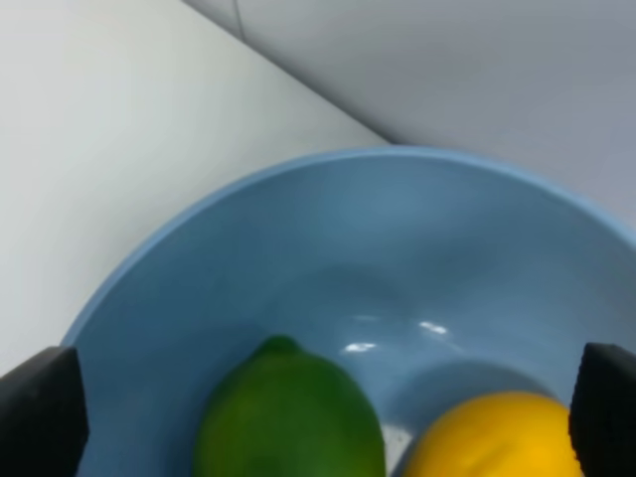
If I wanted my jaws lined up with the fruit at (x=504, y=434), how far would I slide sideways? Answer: I need to move sideways to line up with the fruit at (x=504, y=434), and the move is 4.9 centimeters right.
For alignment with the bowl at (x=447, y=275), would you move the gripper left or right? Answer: The bowl at (x=447, y=275) lies to the gripper's right.
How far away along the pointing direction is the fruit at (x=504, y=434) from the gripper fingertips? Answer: The forward offset of the fruit at (x=504, y=434) from the gripper's fingertips along the gripper's axis is 3.8 centimeters.
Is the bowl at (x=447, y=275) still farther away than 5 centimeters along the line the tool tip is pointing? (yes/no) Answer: Yes
